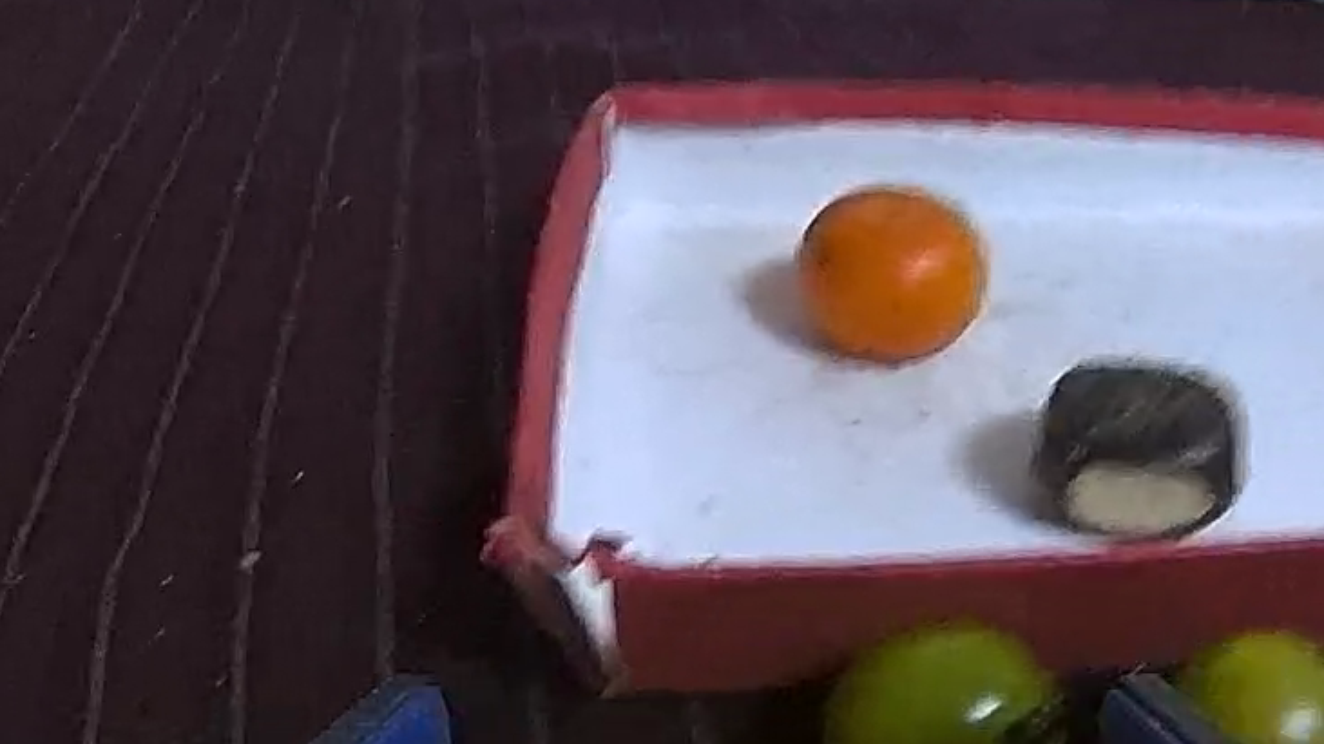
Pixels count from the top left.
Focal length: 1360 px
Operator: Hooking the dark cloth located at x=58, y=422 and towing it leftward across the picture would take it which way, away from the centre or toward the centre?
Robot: away from the centre
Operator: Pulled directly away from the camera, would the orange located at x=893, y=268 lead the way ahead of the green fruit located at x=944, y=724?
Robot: yes
